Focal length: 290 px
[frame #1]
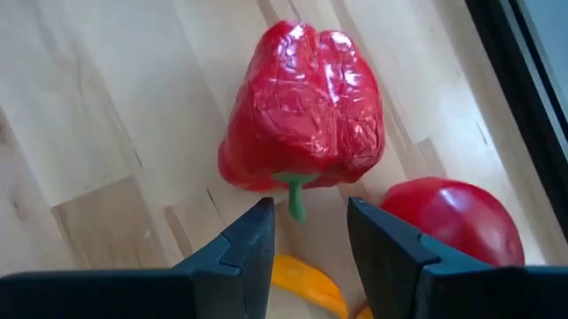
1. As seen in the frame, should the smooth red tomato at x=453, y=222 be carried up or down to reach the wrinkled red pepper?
up
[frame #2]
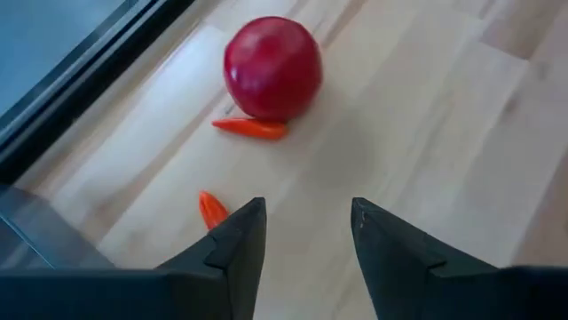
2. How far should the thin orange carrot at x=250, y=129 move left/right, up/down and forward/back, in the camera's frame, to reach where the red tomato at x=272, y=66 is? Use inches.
right 0.7 in, then up 1.3 in, then back 1.5 in
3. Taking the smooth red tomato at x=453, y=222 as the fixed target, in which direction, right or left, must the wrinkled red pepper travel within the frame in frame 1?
right
